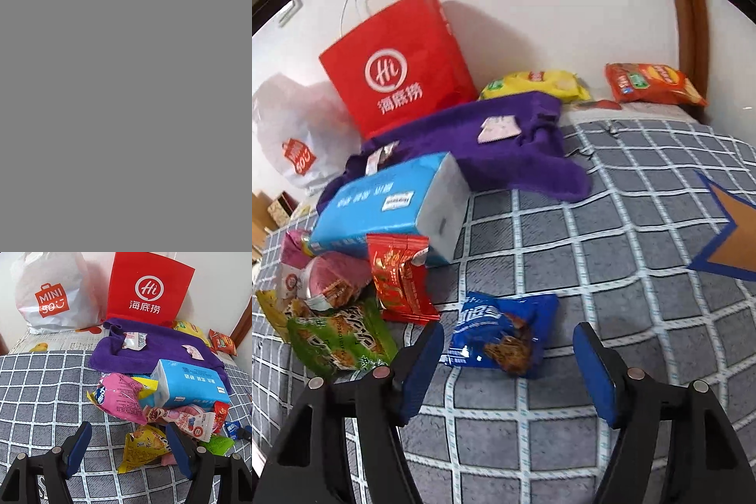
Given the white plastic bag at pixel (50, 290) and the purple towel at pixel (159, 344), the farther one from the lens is the purple towel.
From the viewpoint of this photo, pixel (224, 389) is 8.7 inches away.
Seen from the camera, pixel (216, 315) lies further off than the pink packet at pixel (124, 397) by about 12.2 inches.
